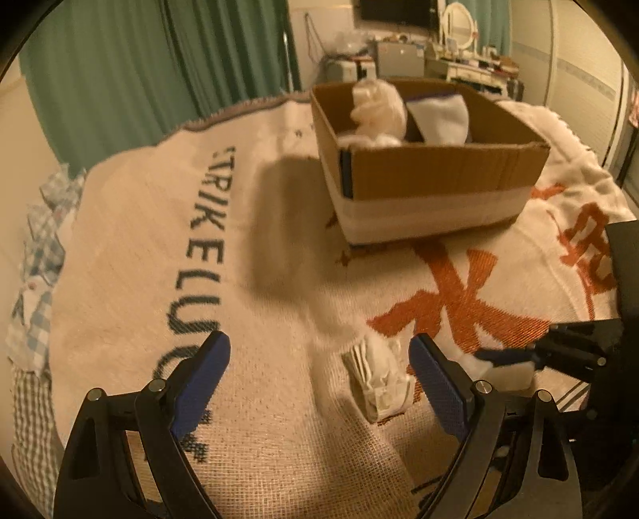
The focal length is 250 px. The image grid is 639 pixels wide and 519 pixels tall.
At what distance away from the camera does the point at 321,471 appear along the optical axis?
9.7cm

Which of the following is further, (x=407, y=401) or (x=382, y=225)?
(x=382, y=225)

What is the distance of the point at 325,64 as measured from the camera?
144.7 cm

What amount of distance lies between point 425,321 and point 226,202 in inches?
10.25

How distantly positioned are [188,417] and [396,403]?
11.8cm

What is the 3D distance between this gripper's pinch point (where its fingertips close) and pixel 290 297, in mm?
87

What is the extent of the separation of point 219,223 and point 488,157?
0.274 meters

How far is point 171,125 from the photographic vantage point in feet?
3.830

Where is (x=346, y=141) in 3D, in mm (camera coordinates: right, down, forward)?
(25, -110, 194)

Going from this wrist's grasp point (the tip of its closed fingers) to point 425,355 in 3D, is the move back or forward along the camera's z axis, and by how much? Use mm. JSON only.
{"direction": "back", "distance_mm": 37}

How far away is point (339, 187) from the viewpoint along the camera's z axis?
0.166 meters

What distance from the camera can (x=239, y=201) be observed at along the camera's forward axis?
0.286m

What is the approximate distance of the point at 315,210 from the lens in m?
0.258

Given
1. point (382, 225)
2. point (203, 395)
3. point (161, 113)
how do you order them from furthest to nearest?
point (161, 113) → point (382, 225) → point (203, 395)

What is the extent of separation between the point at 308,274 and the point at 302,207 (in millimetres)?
84

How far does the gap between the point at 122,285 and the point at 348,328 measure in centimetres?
19.1

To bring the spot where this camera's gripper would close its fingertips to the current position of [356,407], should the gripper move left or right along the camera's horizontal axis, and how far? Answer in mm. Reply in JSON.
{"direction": "right", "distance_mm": 26}

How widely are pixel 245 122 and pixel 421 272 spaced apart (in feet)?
1.362

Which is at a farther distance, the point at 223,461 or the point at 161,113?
the point at 161,113

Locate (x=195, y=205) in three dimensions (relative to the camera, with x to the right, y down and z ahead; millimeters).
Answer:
(-146, -76, 264)

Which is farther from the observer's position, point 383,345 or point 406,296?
point 406,296

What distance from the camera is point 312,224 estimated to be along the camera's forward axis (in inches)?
9.85

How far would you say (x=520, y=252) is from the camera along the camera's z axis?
19.0 cm

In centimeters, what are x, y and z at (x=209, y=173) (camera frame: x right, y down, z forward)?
(-15.3, -13.6, 31.0)

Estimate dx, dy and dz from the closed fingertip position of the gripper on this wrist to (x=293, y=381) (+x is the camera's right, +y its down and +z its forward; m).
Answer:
(-0.016, 0.044, 0.027)

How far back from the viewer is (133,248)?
18.9cm

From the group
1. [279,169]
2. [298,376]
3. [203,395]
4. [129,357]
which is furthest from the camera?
[279,169]
